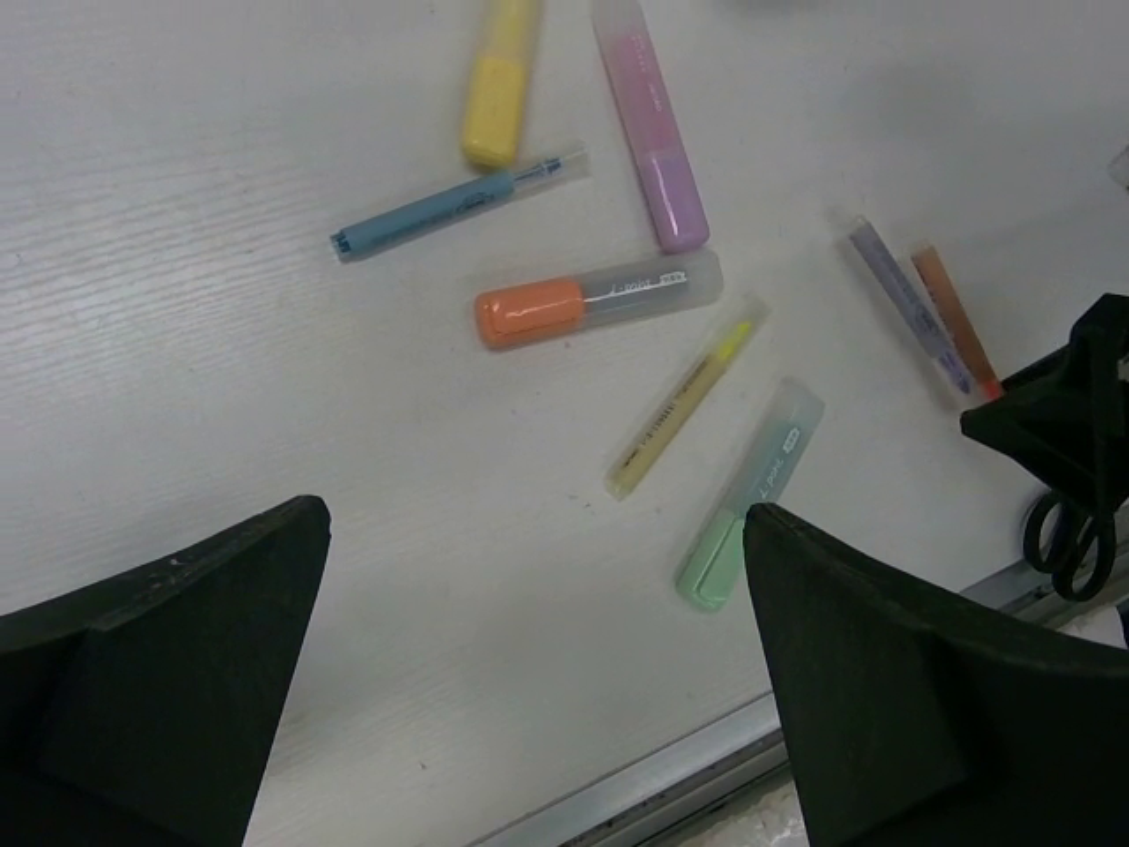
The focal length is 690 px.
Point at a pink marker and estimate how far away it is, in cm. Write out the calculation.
Pixel: (660, 145)
Endpoints: (626, 130), (672, 116)
Span in the image = √((672 - 626)² + (130 - 116)²) = 48 px
Physical span ≈ 2.2 cm
Depth = focal length × physical span / span in the image = 690 × 2.2 / 48 = 31.6 cm
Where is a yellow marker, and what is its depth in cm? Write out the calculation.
Pixel: (496, 106)
Endpoints: (473, 76), (525, 85)
Span in the image = √((525 - 473)² + (85 - 76)²) = 53 px
Physical span ≈ 2.2 cm
Depth = focal length × physical span / span in the image = 690 × 2.2 / 53 = 28.6 cm
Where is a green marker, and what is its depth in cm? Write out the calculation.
Pixel: (711, 572)
Endpoints: (693, 605), (808, 390)
Span in the image = √((808 - 693)² + (605 - 390)²) = 244 px
Physical span ≈ 12.0 cm
Depth = focal length × physical span / span in the image = 690 × 12.0 / 244 = 33.9 cm
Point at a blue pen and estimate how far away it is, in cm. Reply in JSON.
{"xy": [385, 230], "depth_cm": 27.9}
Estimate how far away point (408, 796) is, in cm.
28.9
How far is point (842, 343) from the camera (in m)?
0.35
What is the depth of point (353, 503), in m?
0.28
